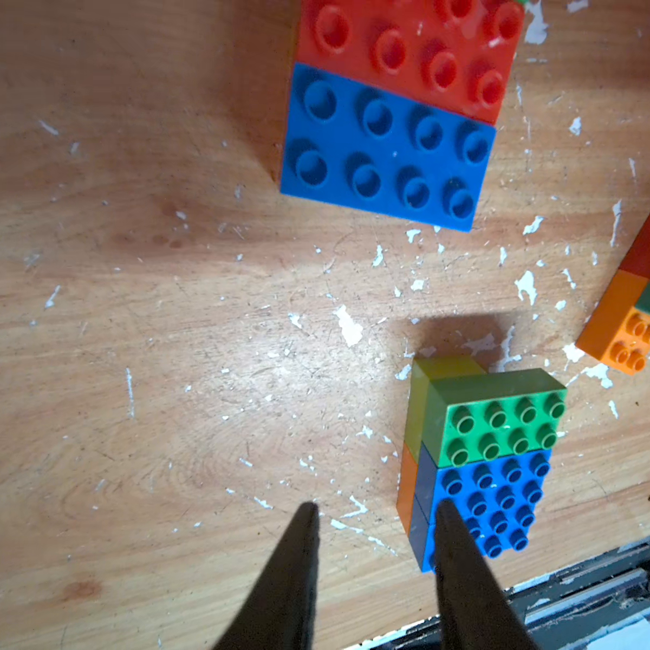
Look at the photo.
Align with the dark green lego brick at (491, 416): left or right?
Right
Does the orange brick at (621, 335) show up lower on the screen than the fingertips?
No
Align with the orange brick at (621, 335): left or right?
Right
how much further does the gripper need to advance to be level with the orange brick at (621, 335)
11.2 cm
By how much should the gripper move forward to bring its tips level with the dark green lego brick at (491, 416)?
5.9 cm
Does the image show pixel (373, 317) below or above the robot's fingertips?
Above
